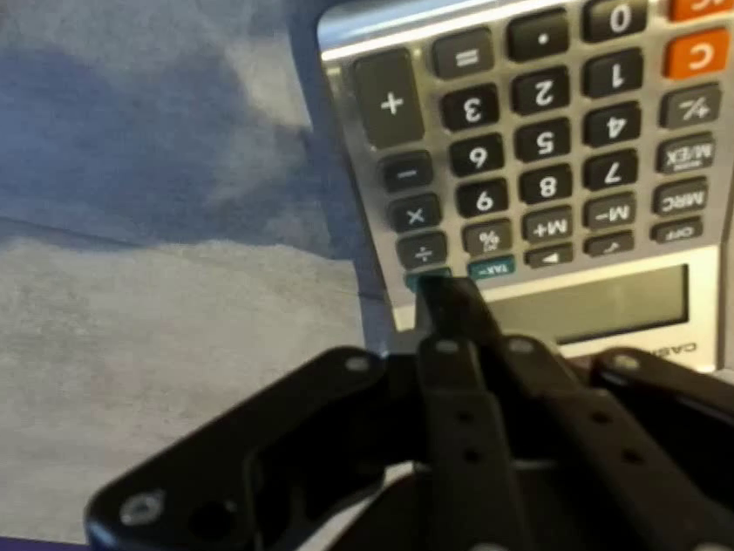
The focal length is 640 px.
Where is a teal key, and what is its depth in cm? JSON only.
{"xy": [492, 268], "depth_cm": 18.8}
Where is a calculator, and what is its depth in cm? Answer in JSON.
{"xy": [539, 76], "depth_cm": 15.1}
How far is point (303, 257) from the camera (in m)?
0.20
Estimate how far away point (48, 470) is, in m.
0.29
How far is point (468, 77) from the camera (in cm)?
15.2
